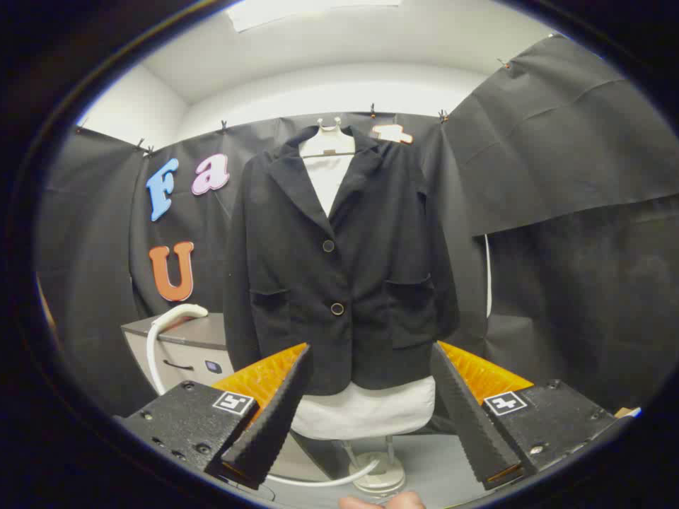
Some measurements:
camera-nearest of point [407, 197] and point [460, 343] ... point [407, 197]
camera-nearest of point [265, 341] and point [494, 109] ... point [265, 341]
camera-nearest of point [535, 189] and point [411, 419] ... point [411, 419]
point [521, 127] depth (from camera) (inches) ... 17
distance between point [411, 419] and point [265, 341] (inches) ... 15
